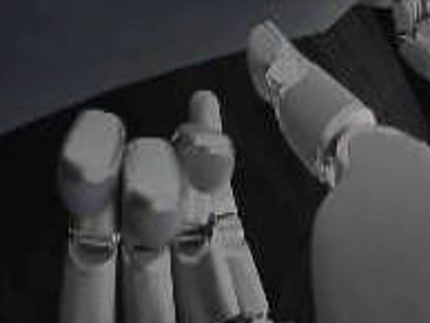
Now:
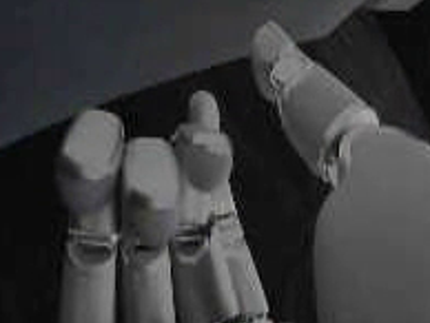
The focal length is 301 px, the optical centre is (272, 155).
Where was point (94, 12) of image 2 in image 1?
[90, 2]
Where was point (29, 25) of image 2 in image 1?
[25, 14]
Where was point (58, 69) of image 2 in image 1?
[54, 60]
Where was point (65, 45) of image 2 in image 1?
[61, 35]
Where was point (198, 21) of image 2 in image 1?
[195, 13]
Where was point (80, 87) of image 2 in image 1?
[77, 81]
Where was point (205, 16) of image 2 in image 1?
[202, 9]
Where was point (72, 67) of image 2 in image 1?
[68, 58]
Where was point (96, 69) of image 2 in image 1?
[92, 61]
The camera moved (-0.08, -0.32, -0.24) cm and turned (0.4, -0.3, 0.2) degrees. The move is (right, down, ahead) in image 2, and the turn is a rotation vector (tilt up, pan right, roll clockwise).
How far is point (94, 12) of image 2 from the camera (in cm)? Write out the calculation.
In image 1: (90, 2)
Lens distortion: too large to triangulate
Depth by eye ≈ 17.4 cm
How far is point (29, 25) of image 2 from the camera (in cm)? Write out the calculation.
In image 1: (25, 14)
Lens distortion: too large to triangulate
Depth by eye ≈ 13.8 cm
